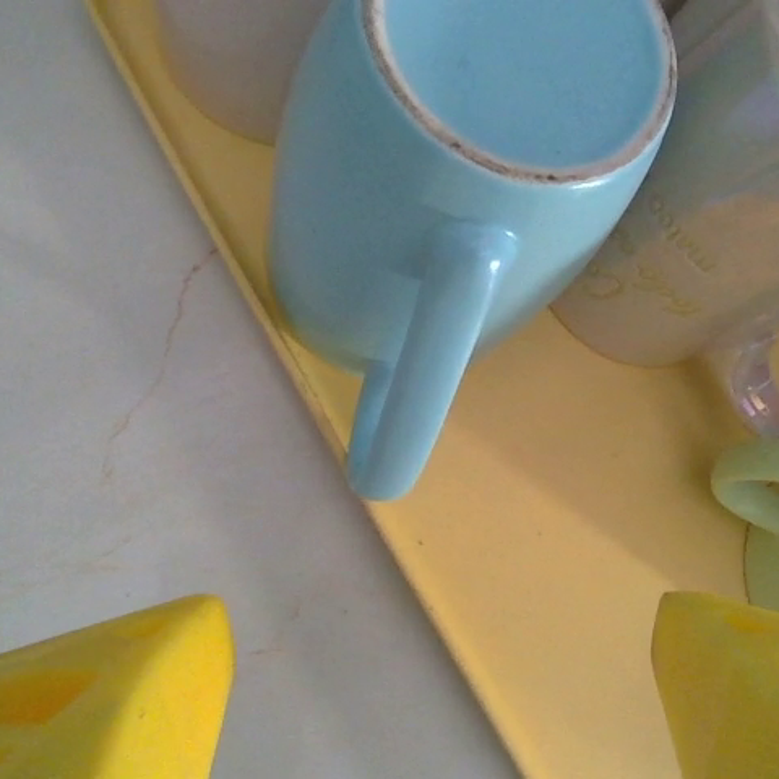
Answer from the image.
<question>If you walked around to the far side and faced the camera, would the pale mug at x=677, y=266 be on your right or left relative to the upside-down light blue mug at x=448, y=213?
A. left B. right</question>
<answer>A. left</answer>
<question>If pixel size alone were used to judge real size, would that method overestimate or underestimate the pale mug at x=677, y=266 relative to the upside-down light blue mug at x=448, y=213?
A. overestimate B. underestimate</question>
<answer>B. underestimate</answer>
<question>Tapping the upside-down light blue mug at x=448, y=213 on its left side as the camera sees it: will that move the upside-down light blue mug at x=448, y=213 away from the pale mug at x=677, y=266?
A. no B. yes</question>
<answer>A. no</answer>
